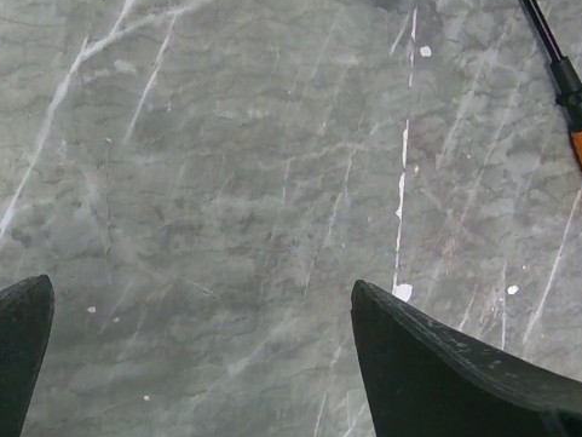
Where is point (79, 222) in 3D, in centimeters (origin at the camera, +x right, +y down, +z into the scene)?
(-8.4, 0.1, 19.8)

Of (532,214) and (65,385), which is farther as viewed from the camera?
(532,214)

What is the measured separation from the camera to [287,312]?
24.4cm

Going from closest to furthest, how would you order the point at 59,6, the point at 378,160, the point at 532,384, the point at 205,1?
the point at 532,384 → the point at 59,6 → the point at 205,1 → the point at 378,160

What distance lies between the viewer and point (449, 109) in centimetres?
29.1

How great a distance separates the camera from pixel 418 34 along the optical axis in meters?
0.280

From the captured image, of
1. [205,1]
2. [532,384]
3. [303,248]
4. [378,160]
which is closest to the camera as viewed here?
[532,384]

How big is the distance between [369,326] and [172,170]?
117 millimetres

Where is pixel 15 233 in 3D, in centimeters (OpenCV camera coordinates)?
(-10.5, 0.5, 18.6)

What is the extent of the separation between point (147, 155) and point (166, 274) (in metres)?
0.050

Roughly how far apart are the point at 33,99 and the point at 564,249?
306mm

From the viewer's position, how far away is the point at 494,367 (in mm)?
91

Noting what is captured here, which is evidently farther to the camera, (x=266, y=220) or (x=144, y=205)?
(x=266, y=220)

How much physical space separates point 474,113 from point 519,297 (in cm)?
10.9

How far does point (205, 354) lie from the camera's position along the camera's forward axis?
224 millimetres

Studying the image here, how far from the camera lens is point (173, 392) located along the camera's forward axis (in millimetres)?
217

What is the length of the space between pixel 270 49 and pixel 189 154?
2.46 inches

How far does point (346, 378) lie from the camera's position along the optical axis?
26.0 centimetres

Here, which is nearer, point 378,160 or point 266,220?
point 266,220

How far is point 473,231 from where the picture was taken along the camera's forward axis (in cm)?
30.0

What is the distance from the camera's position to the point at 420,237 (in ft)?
0.925

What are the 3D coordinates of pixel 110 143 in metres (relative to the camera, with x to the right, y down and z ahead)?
(-0.073, -0.030, 0.204)

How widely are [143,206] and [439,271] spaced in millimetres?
163
